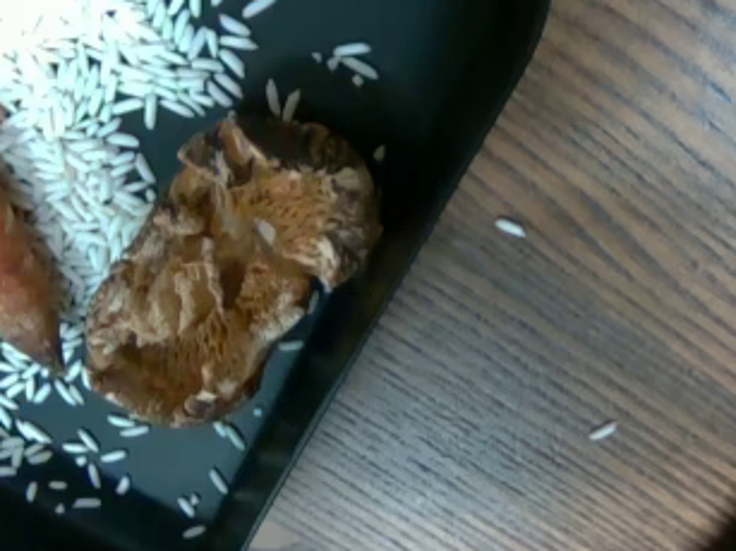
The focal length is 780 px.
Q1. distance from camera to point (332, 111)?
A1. Estimated at 0.153 m.

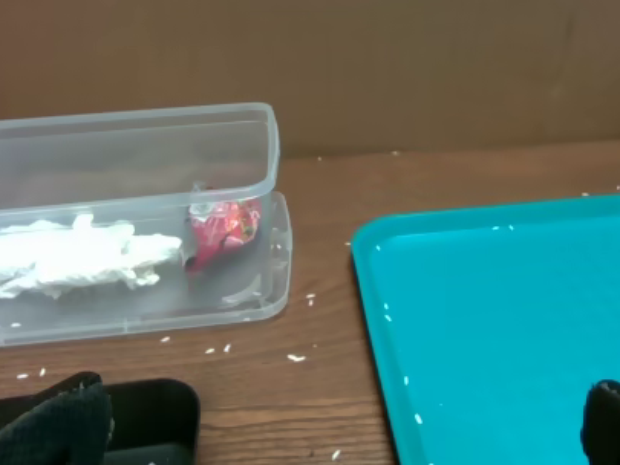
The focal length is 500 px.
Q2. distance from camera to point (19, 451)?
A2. Estimated at 0.074 m.

